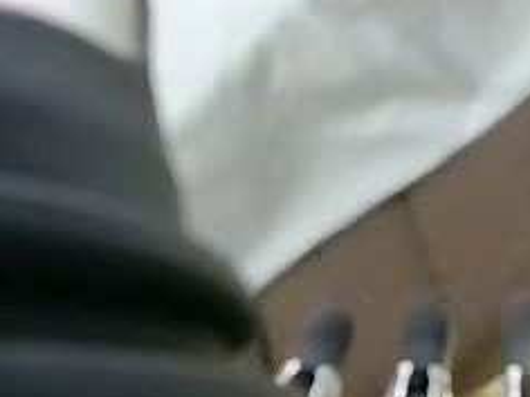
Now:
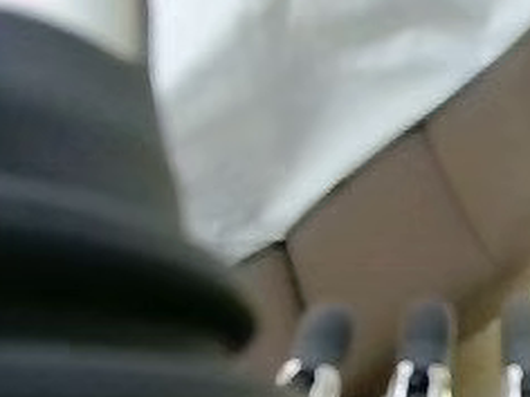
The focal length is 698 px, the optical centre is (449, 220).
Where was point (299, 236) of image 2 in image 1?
[275, 299]
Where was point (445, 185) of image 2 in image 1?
[424, 259]
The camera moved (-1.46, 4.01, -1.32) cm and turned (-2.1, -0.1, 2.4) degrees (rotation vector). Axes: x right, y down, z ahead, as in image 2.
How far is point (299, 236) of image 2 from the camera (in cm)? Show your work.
In image 1: (275, 299)
Lens distortion: small
Without the rotation = (275, 299) rotated by (2.1, 0.1, -2.4) degrees = (280, 280)
Parallax in y = 280 − 236 = 44 px
Pixels from centre = 280 − 220 = 60 px
Depth = (focal length × move down − pixels from centre × move ahead) ÷ parallax = (698 × 4.01 − 60 × (-1.32)) ÷ 44 = (2798.98 − (-79.2)) ÷ 44 = 2878.18 ÷ 44 = 65.4 cm
